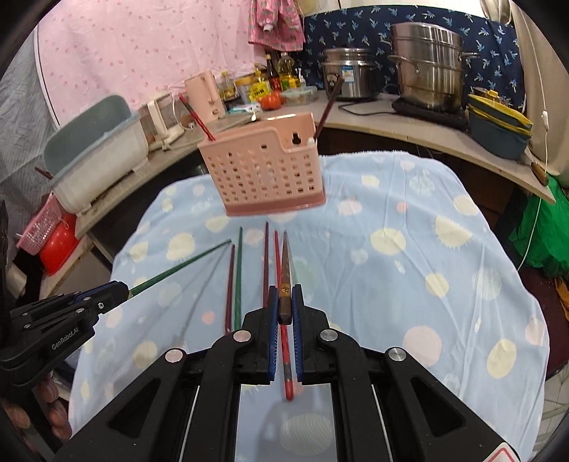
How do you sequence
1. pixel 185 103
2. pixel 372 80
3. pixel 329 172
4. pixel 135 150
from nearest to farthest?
1. pixel 185 103
2. pixel 329 172
3. pixel 135 150
4. pixel 372 80

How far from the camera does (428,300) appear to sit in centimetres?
20.8

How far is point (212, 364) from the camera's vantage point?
61 millimetres

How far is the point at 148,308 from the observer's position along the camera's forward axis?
281mm

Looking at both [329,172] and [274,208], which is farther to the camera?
[329,172]

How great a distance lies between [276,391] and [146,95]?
1106 millimetres

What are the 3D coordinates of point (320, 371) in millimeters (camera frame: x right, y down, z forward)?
(11, 44, 63)

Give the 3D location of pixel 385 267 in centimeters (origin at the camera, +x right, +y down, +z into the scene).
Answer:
(12.4, 3.5, 25.5)

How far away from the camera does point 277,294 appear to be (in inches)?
4.62

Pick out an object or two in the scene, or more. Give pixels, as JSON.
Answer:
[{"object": "dark brown chopstick", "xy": [285, 270]}]

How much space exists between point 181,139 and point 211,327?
0.787 m

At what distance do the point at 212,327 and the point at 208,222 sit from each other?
0.209m

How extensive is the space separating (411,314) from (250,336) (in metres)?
0.204

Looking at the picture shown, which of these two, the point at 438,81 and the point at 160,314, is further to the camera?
the point at 438,81

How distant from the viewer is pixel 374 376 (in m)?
0.062

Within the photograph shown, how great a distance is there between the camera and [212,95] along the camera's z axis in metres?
0.750

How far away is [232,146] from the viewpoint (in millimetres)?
302

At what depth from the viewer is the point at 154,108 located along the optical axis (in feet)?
2.029
